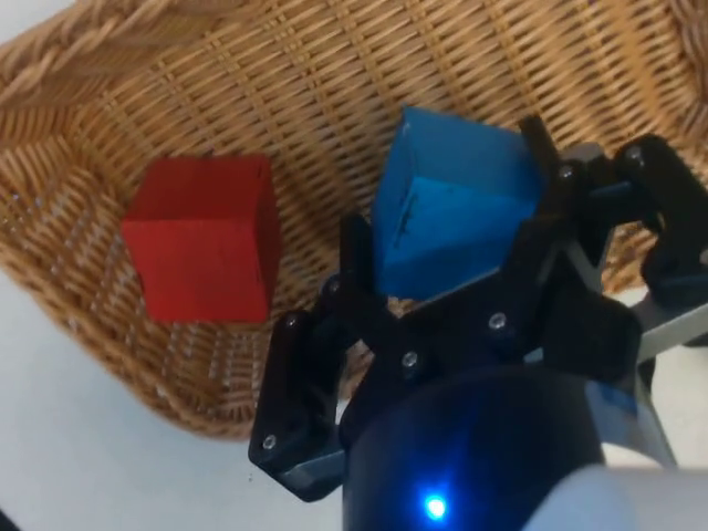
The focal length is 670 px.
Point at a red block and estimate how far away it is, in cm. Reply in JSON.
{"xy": [200, 229], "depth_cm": 24.8}
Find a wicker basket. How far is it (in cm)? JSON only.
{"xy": [122, 83], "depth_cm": 27.4}
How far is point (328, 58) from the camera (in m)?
0.27
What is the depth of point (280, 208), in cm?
30.7
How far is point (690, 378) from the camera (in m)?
0.39
